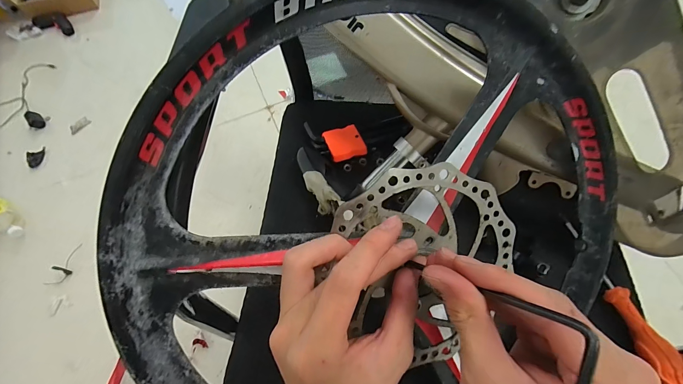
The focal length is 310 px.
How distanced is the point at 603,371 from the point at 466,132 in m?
0.171

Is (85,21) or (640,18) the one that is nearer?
(640,18)

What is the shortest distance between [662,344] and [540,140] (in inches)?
9.22

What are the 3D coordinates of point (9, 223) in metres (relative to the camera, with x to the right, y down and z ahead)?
(-0.950, 0.090, 0.886)

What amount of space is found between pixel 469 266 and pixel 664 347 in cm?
31.6

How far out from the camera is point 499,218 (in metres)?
0.228

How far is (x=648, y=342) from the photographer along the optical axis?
12.38 inches

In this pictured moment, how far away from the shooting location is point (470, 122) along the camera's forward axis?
9.66 inches

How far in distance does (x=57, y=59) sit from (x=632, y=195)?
68.40 inches

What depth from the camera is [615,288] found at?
13.47 inches

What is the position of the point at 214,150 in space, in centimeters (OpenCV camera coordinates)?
(-40.7, -13.5, 99.6)

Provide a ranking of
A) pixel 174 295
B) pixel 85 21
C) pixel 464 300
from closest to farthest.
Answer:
pixel 464 300 < pixel 174 295 < pixel 85 21

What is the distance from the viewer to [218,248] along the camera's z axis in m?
0.219

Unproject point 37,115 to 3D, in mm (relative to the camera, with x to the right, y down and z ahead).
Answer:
(-1081, -272, 1102)

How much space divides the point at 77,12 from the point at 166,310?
64.42 inches

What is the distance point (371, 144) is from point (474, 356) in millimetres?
352

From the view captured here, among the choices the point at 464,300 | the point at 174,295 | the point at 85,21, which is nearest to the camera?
the point at 464,300

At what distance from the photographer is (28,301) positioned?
867 mm

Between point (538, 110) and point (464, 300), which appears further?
point (538, 110)

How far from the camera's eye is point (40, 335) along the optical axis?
2.741 feet

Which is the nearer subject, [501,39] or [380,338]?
[380,338]

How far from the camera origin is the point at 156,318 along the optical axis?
0.218m

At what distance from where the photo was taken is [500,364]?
147 mm
